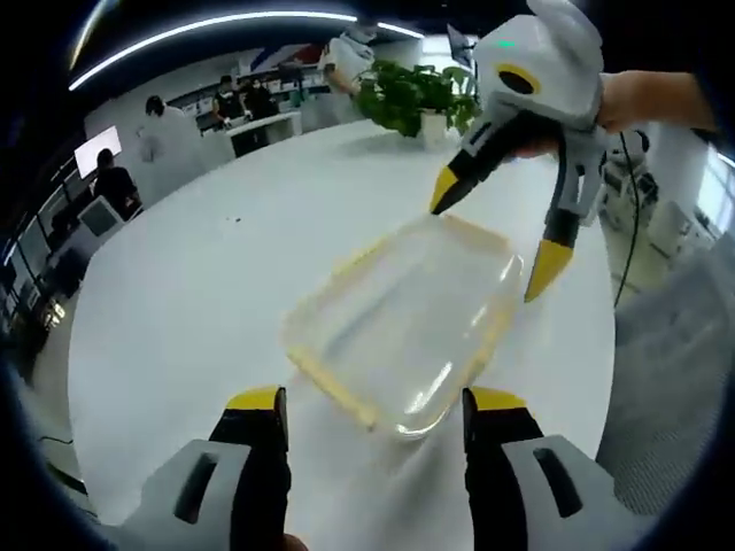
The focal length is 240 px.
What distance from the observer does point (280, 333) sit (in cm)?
21.4

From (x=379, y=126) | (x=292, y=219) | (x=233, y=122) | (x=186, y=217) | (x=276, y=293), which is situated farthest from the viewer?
(x=233, y=122)

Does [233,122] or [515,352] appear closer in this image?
[515,352]

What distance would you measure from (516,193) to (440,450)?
480 millimetres

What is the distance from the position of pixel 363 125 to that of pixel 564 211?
118.8 centimetres

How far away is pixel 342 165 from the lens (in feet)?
1.803

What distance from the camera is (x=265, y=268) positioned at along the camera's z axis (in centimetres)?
28.5

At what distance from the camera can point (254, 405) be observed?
0.081m

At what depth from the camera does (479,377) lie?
0.175 meters

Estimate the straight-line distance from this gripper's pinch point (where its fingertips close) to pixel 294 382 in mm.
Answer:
93

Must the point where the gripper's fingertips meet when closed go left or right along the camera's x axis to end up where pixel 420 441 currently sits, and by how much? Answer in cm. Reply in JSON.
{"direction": "right", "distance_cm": 3.5}

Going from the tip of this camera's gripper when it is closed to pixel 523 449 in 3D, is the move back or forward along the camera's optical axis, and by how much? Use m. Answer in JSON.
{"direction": "back", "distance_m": 0.072}

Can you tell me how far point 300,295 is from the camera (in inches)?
9.81

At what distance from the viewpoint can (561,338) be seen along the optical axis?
7.44 inches

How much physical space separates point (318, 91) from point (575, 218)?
16.626 feet

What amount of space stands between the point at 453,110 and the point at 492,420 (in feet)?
2.495

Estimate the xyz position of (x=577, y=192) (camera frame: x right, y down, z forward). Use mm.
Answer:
(129, -53, 109)

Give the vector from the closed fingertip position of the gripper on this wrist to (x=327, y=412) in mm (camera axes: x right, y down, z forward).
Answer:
(-33, 53, 37)

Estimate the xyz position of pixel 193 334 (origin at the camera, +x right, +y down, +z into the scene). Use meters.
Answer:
(-0.203, 0.066, 0.211)

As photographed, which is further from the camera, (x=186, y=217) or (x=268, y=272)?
(x=186, y=217)

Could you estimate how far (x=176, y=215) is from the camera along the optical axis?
0.466 meters

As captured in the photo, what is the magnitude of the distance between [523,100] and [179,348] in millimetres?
389

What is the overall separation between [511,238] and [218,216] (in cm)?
53.0

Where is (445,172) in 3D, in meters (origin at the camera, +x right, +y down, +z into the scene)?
(0.062, -0.091, 0.198)

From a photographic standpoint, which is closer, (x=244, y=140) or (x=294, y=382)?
(x=294, y=382)

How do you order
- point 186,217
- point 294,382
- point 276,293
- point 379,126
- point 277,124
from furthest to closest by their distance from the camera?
point 277,124, point 379,126, point 186,217, point 276,293, point 294,382

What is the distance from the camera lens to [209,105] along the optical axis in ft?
8.937
